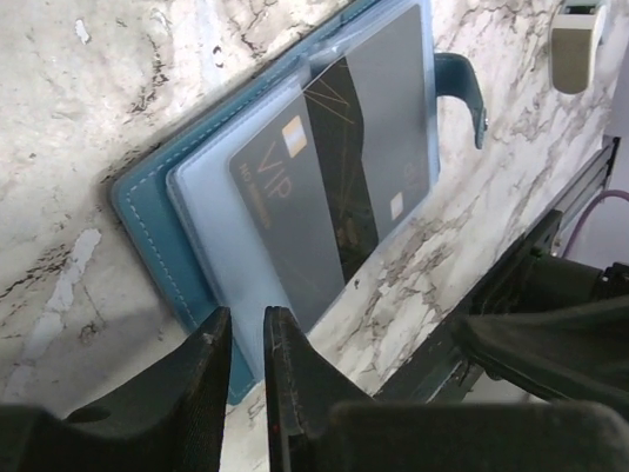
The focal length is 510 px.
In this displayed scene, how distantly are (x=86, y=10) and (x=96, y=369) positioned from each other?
3.59 inches

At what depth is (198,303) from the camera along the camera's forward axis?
152mm

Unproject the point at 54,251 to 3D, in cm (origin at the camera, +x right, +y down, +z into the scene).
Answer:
(-6.2, 0.4, 11.7)

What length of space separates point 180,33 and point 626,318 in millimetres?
159

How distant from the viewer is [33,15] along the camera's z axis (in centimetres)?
9.9

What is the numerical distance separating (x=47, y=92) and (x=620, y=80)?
0.701 metres

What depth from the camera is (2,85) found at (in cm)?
9.8

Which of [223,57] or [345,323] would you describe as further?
[345,323]

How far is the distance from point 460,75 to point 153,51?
15.0cm

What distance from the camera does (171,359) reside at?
3.85 inches

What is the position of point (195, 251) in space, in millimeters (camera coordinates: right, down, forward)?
(-34, 4, 145)

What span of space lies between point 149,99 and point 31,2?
3.4 centimetres

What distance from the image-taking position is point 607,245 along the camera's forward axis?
28.85 inches

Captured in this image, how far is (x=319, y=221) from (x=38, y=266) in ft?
0.318

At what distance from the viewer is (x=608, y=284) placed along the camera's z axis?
1.408ft

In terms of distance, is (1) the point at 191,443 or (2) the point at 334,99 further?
(2) the point at 334,99

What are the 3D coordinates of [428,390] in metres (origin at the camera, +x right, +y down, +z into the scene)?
(0.083, 0.114, 0.379)

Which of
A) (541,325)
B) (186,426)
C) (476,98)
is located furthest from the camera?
(476,98)

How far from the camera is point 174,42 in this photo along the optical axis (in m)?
0.128

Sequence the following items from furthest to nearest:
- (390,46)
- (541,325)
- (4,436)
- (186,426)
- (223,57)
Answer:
(390,46) > (541,325) > (223,57) > (186,426) > (4,436)

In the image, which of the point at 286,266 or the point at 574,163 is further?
the point at 574,163

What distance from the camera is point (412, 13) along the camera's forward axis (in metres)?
0.195

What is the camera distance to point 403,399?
34.6 cm
